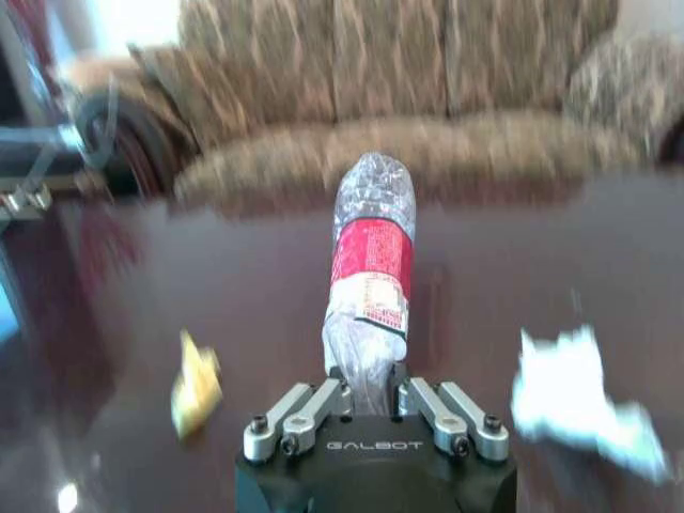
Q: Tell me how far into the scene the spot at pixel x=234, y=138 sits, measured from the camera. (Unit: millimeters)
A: It's 1452 millimeters away.
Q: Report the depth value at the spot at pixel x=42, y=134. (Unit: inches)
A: Approximately 58.8 inches.
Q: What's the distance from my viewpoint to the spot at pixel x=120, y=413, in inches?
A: The depth is 14.0 inches.
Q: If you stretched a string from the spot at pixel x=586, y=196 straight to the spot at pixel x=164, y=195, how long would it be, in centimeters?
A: About 130.0 centimeters.
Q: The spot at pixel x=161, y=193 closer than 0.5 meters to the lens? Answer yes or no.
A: No.
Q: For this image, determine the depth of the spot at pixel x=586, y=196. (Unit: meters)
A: The spot at pixel x=586, y=196 sits about 0.713 meters away.
